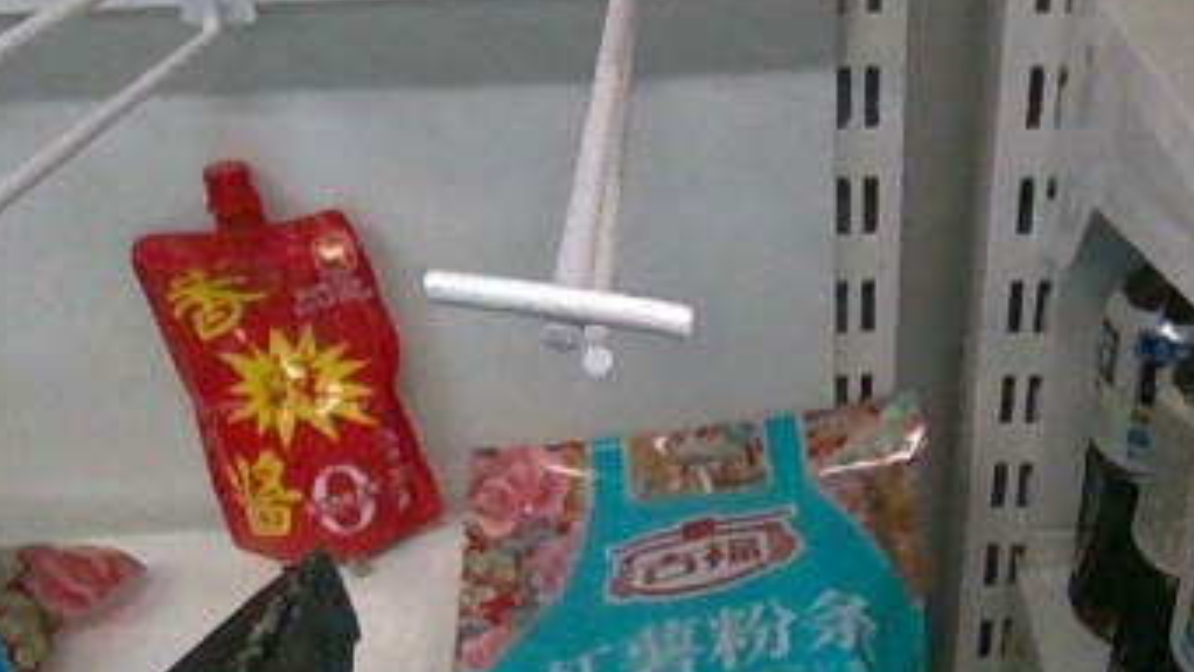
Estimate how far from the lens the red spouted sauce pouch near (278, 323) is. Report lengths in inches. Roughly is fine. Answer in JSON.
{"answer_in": 23}

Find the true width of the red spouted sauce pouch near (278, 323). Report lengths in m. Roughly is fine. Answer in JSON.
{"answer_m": 0.09}

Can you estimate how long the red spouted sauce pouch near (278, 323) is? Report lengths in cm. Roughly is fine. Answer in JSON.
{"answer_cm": 18}

